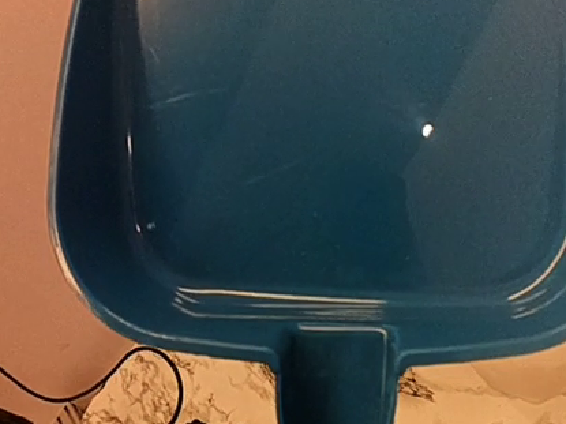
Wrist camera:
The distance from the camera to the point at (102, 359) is 0.882 metres.
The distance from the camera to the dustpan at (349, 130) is 0.098 metres.
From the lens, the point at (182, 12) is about 0.104 metres away.
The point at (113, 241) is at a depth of 0.096 metres.
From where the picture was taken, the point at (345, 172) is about 0.098 metres away.
